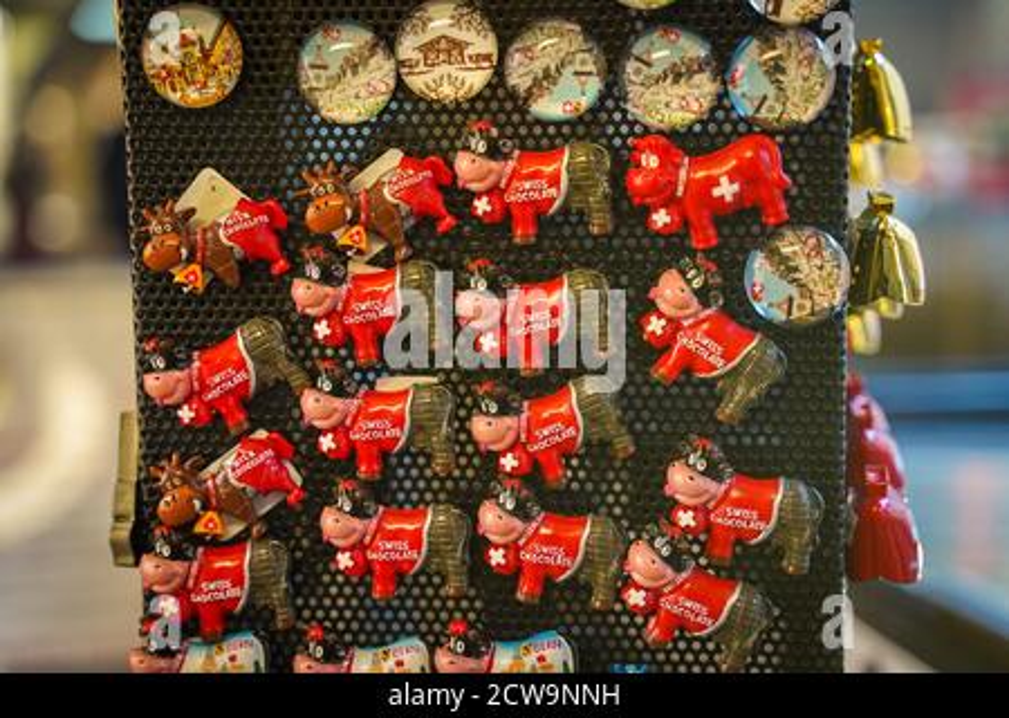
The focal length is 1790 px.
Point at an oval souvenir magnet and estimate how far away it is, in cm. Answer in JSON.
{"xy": [781, 77], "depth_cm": 62.8}
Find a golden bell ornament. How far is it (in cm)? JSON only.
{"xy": [884, 261], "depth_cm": 65.7}
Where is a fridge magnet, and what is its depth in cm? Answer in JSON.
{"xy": [346, 72], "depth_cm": 64.5}
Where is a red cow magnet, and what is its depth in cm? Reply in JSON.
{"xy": [220, 373], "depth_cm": 65.3}
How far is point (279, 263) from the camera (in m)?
0.652
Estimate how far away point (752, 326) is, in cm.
64.0
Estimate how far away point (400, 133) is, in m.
0.648
